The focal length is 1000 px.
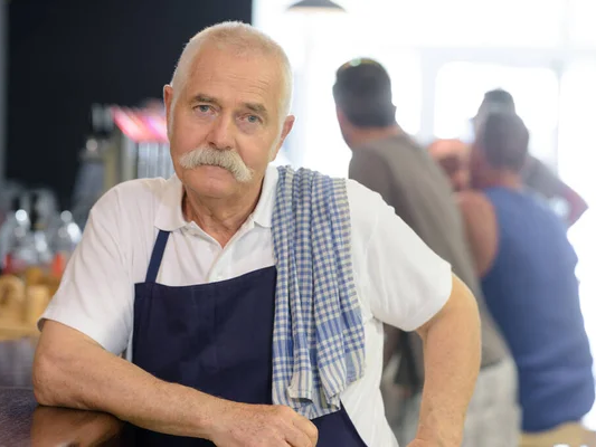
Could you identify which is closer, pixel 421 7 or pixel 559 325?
pixel 559 325

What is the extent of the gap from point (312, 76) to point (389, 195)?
5137mm

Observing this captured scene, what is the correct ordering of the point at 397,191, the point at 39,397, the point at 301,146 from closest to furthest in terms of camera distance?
1. the point at 39,397
2. the point at 397,191
3. the point at 301,146

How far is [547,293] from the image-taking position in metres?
3.20

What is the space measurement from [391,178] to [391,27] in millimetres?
5363

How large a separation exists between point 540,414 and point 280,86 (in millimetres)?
1815

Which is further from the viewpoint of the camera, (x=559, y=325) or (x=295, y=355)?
(x=559, y=325)

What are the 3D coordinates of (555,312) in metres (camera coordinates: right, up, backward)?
(0.83, -0.29, -3.21)

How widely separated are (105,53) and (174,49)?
558 millimetres

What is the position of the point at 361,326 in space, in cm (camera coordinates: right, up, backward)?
(11, -18, -173)

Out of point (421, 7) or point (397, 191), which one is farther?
point (421, 7)

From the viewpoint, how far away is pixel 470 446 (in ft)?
9.39

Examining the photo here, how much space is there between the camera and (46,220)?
5756 millimetres

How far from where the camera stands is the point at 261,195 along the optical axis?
1806 mm

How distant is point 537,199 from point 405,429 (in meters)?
0.95

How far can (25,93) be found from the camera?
7.78 metres

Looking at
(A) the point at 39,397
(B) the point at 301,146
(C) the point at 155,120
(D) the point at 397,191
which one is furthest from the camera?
(B) the point at 301,146

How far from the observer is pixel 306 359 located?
5.50 ft

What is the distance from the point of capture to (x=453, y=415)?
1765 mm

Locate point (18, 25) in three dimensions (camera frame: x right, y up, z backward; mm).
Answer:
(-2178, 1547, -7749)

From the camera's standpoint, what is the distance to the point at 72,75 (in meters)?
7.66

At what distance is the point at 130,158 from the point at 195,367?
104 inches

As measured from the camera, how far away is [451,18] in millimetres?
7852
